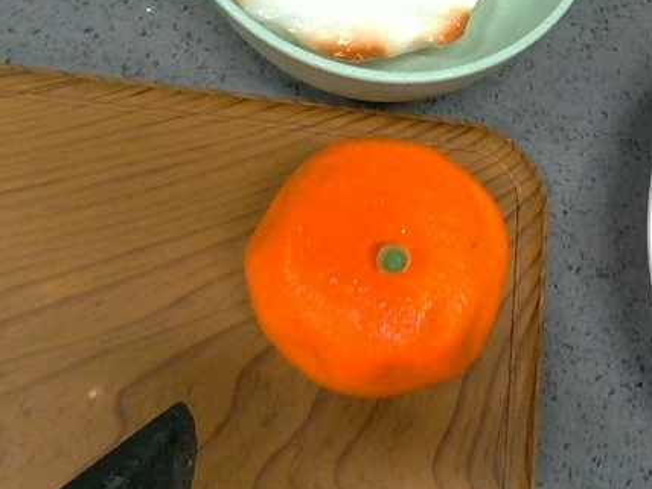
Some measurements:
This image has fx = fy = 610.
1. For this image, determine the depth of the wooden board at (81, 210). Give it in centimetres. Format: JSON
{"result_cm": 19.7}
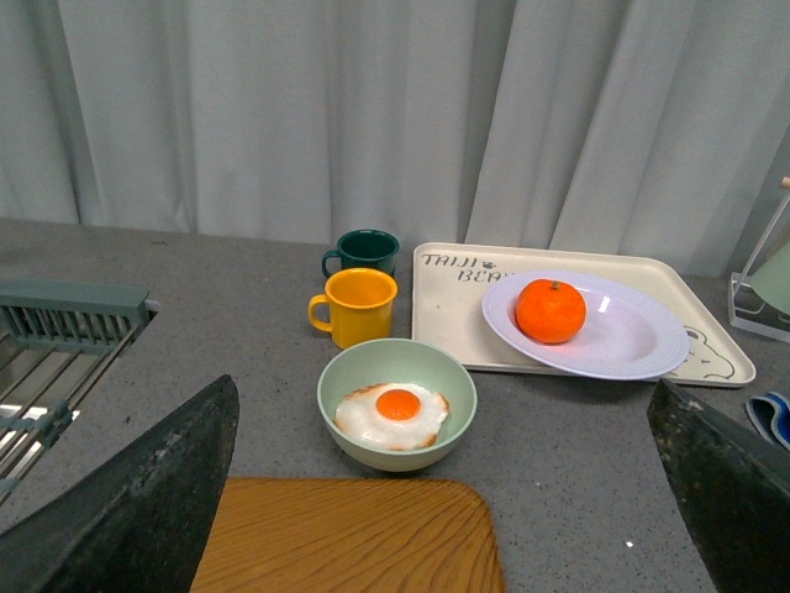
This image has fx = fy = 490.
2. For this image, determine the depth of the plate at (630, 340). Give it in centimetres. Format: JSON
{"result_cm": 58.1}
